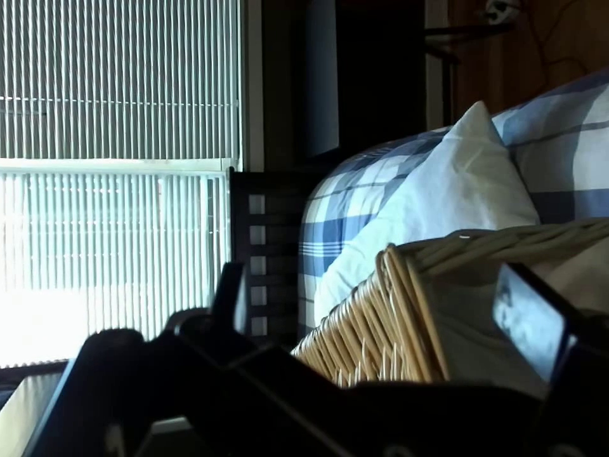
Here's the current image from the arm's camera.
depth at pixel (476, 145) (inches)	27.2
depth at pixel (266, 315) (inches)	62.5
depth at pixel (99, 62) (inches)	55.3
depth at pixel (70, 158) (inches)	54.3
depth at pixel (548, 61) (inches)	58.1
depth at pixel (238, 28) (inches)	61.7
